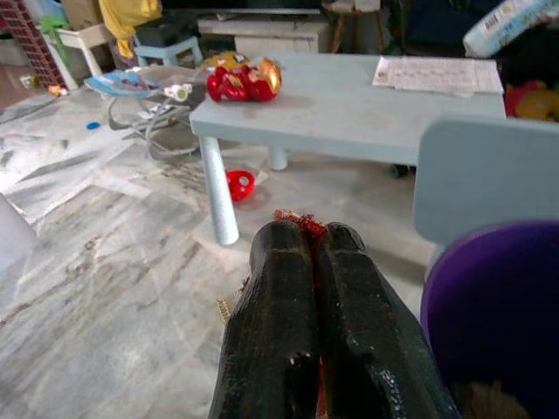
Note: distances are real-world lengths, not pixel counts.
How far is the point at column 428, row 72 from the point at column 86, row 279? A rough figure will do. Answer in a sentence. It's about 120cm.
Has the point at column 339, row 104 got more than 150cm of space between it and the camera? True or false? False.
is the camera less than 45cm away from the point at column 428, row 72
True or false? False.
